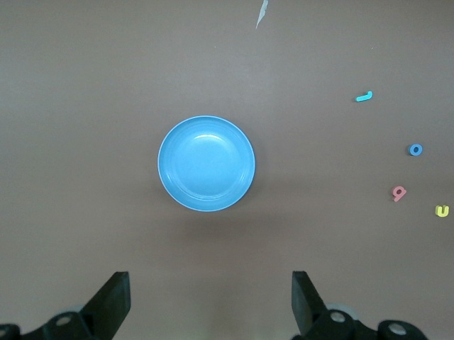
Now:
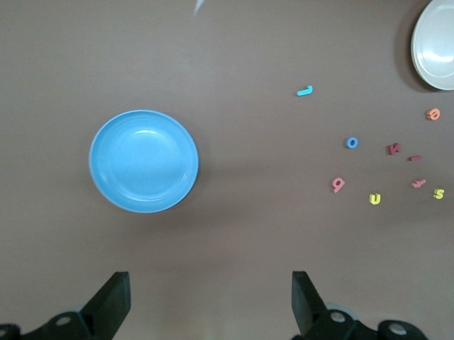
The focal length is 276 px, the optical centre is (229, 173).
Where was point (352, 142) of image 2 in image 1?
[416, 149]
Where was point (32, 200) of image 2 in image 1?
[108, 194]
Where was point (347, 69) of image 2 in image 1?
[411, 73]
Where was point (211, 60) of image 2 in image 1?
[271, 69]
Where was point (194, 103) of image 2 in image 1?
[253, 110]
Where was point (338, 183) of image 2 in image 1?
[398, 191]
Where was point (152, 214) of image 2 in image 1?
[209, 213]
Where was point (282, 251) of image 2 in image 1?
[336, 259]
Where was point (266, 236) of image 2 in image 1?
[319, 243]
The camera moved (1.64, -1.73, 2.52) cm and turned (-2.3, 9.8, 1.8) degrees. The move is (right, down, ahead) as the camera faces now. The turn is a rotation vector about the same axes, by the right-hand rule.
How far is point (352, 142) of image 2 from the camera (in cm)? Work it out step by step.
Same point in image 1: (416, 149)
Lens distortion: small
Corrected for the turn = (416, 149) rotated by (2.3, -9.8, -1.8) degrees = (353, 136)
Parallax in y = 136 - 142 = -6 px, too small to triangulate
Depth ~ 60.4 cm
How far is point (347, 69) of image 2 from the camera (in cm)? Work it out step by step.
Same point in image 1: (411, 73)
Lens distortion: small
Corrected for the turn = (411, 73) rotated by (2.3, -9.8, -1.8) degrees = (349, 65)
Parallax in y = 65 - 69 = -4 px, too small to triangulate
Depth ~ 56.6 cm
